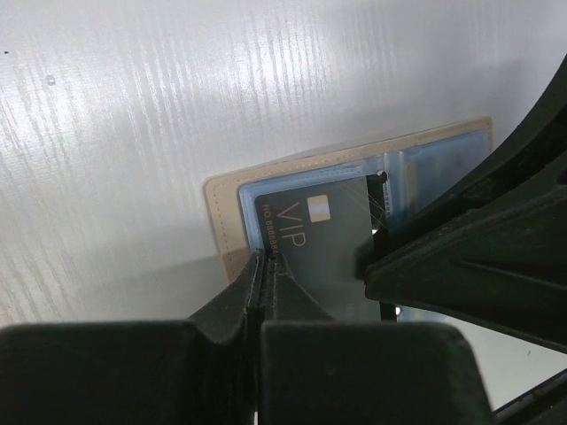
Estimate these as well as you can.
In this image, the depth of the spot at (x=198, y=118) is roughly 13.5 cm.
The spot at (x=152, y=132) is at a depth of 13.0 cm.
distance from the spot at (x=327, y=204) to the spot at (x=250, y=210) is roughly 3.5 cm
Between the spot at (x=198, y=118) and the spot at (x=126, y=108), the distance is 2.6 cm.
